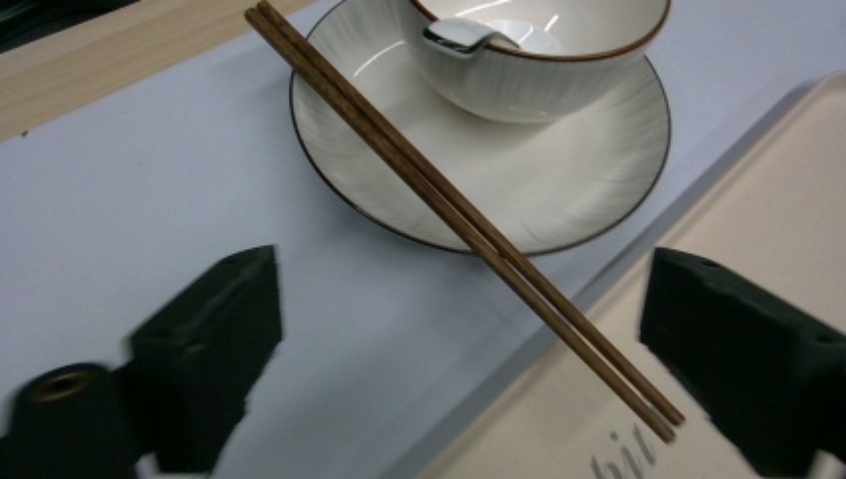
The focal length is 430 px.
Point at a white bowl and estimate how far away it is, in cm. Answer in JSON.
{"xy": [583, 38], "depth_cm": 21.5}
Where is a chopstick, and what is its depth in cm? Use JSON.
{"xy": [535, 290], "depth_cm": 16.4}
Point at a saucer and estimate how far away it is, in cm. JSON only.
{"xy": [559, 176], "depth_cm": 21.3}
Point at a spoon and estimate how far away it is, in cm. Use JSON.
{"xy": [455, 34], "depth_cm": 15.7}
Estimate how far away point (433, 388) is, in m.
0.176
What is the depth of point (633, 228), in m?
0.212
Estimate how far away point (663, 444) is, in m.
0.169
